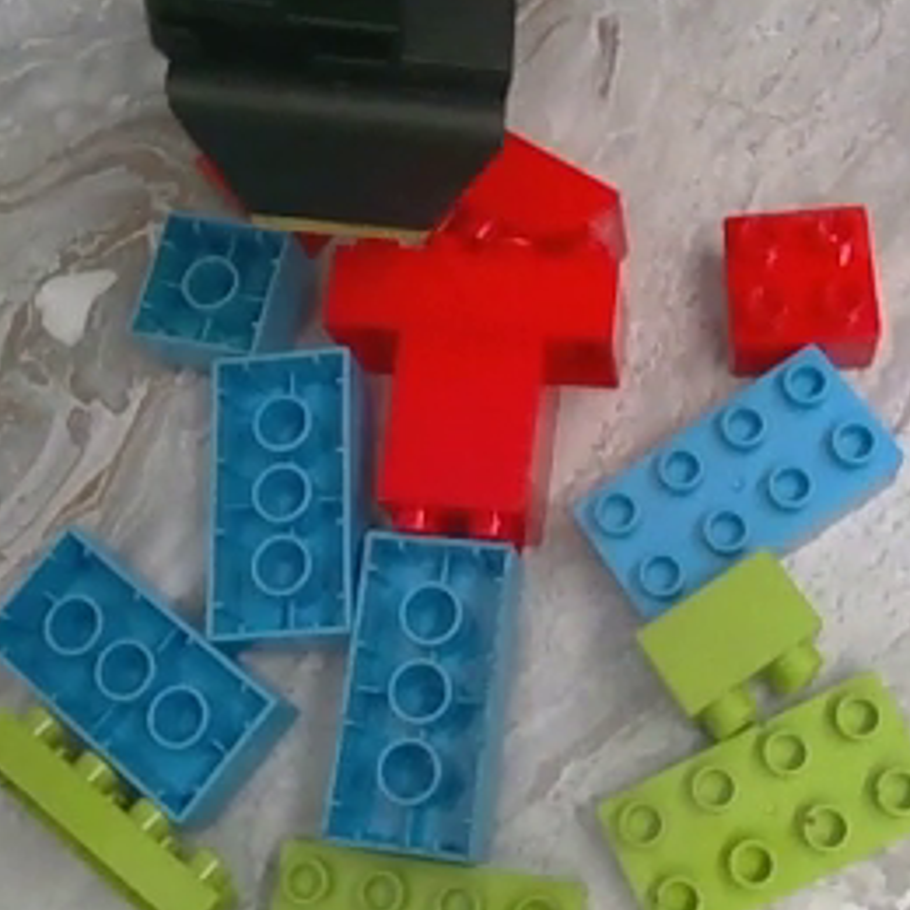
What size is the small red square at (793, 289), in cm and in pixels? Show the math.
Physical size ≈ 3.2 cm
Edges: (725, 294), (875, 284)
Size in pixels = √((875 - 725)² + (294 - 284)²) = 150 px
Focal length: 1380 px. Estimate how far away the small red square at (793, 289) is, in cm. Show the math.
Distance from the camera = focal length × physical size / size in pixels = 1380 × 3.2 / 150 = 29.4 cm
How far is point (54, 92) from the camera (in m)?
0.370
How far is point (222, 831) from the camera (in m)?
0.299
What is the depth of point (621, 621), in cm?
30.0
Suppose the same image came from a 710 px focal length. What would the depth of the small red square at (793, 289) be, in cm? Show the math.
Distance from the camera = focal length × physical size / size in pixels = 710 × 3.2 / 150 = 15.1 cm
